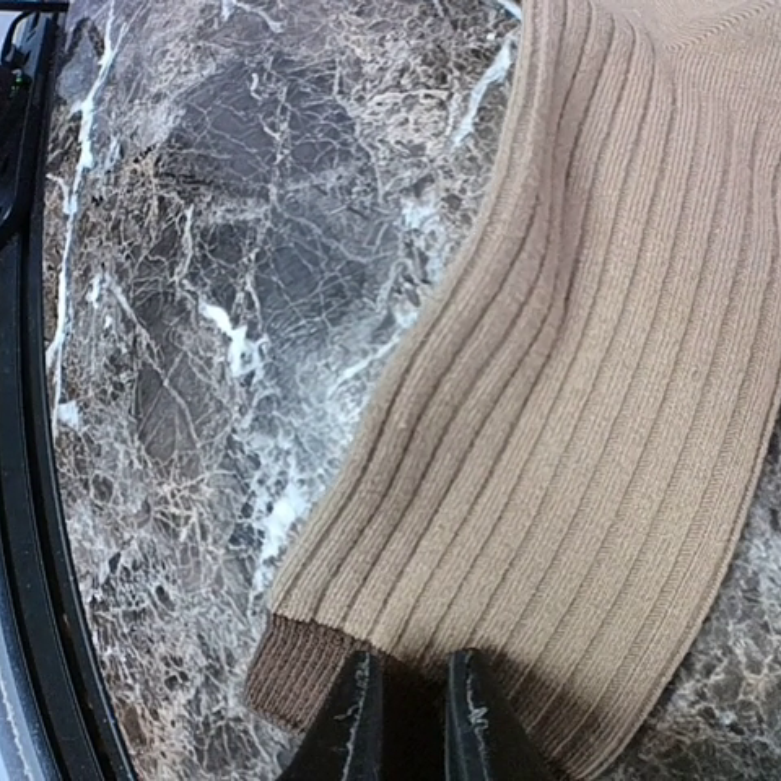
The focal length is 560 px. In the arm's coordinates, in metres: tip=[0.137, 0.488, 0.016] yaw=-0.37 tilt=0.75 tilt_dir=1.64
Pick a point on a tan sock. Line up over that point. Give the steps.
Tan sock: at (536, 505)
Spot straight below the gripper: (416, 675)
Gap right in the picture ≈ 0.021 m
Gap up in the picture ≈ 0.032 m
Picture right, in the arm's axes = (cos(yaw), sin(yaw)) = (cos(-0.37), sin(-0.37)) = (0.932, -0.362)
Picture up, in the arm's axes = (-sin(yaw), cos(yaw)) = (0.362, 0.932)
Move = gap right × picture right + gap up × picture up = 0.021 × (0.932, -0.362) + 0.032 × (0.362, 0.932) = (0.031, 0.022) m
Goal = tip + move = (0.137, 0.488) + (0.031, 0.022) = (0.168, 0.510) m
Length of the move = √(0.031² + 0.022²) = 0.038 m
Lined up already (within 0.02 m)? 0.038 ≥ 0.02, so no
